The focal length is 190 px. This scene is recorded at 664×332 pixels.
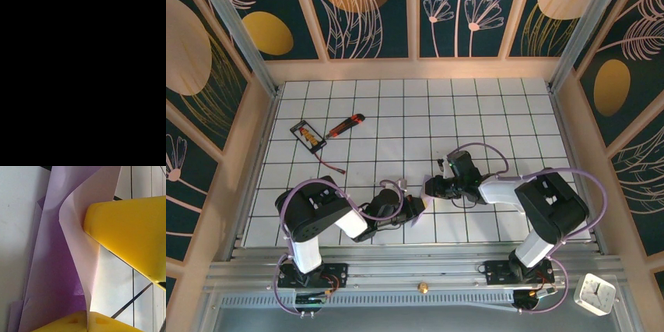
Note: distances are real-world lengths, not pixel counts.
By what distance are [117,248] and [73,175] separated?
49mm

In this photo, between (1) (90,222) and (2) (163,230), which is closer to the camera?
(2) (163,230)

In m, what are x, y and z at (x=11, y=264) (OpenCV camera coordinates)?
(-0.028, 0.006, 0.075)

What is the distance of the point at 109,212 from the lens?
82 mm

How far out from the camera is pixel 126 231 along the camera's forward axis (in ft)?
0.253

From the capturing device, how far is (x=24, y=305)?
0.079 m

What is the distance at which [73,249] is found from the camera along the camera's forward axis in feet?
0.311

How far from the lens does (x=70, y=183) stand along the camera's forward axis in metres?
0.100

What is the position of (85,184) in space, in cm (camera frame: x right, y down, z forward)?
(0.1, -3.5, 10.5)

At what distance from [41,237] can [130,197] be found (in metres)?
0.141

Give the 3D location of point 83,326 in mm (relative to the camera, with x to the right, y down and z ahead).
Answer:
(0, 30, 74)

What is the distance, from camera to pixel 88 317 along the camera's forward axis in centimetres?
7.8

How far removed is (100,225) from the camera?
0.085 m

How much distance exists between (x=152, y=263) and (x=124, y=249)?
0.012 meters

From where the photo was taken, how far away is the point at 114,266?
164 millimetres

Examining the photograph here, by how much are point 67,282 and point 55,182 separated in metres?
0.050

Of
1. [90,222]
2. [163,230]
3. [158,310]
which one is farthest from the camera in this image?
[158,310]

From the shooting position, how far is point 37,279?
0.084 m

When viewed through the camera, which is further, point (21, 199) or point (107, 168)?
point (107, 168)

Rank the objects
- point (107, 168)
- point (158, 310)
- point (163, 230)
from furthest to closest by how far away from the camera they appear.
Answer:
point (158, 310), point (107, 168), point (163, 230)

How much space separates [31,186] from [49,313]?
0.189ft

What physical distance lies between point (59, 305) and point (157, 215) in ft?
0.198
